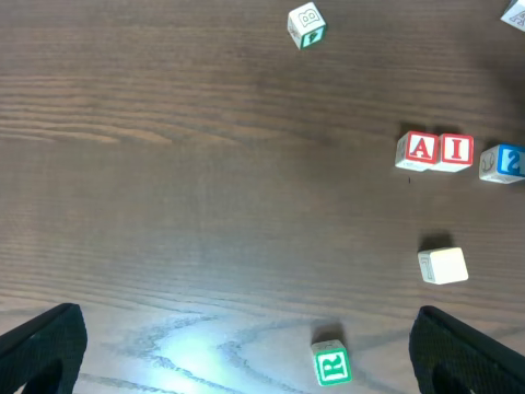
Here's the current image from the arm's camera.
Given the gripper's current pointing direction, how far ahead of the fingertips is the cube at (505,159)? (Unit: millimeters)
Still 247 millimeters.
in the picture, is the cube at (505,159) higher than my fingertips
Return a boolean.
True.
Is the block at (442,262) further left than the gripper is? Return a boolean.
False
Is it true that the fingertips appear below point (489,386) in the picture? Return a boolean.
False.
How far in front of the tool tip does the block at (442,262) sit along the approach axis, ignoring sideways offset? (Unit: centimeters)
19.8 centimeters in the pointing direction.
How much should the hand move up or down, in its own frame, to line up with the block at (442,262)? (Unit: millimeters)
You'd move 126 millimeters down.
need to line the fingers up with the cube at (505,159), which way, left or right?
The answer is right.
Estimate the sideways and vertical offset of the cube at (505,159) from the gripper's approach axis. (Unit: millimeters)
Go 249 millimeters right and 43 millimeters down.
